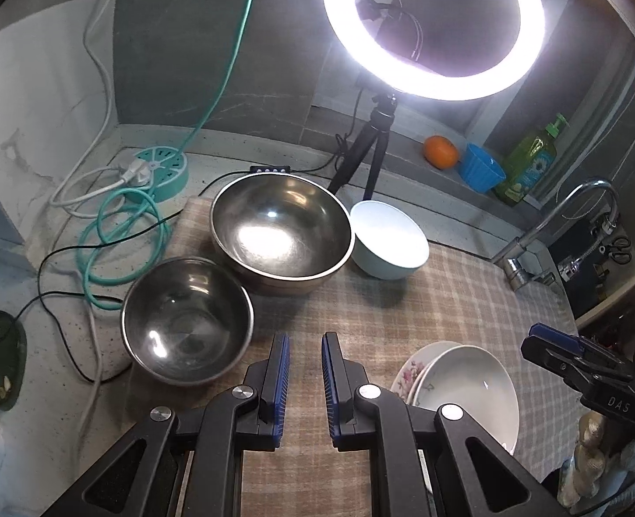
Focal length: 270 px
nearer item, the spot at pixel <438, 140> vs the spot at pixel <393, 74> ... the spot at pixel <393, 74>
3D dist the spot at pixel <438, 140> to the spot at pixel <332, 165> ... 21.3 centimeters
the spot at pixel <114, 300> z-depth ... 26.1 centimeters
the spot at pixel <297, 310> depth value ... 29.0 centimeters
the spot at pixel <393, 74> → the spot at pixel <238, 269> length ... 27.5 centimeters
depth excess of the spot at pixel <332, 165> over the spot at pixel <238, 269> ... 24.6 centimeters
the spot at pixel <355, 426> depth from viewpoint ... 6.4 centimeters
